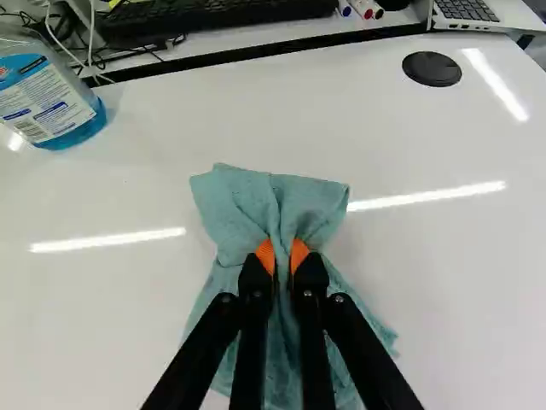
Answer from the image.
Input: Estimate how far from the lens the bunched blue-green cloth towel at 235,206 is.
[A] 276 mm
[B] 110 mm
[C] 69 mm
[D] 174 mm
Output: [D]
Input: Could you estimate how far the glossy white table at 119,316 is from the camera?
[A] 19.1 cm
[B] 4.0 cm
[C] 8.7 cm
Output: [A]
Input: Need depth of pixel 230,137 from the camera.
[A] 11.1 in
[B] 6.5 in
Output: [A]
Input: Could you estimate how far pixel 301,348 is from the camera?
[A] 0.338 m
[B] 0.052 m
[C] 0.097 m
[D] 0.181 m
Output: [C]
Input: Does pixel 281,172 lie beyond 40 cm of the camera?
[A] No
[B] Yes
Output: [A]
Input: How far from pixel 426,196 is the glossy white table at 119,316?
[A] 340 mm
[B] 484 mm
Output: [A]
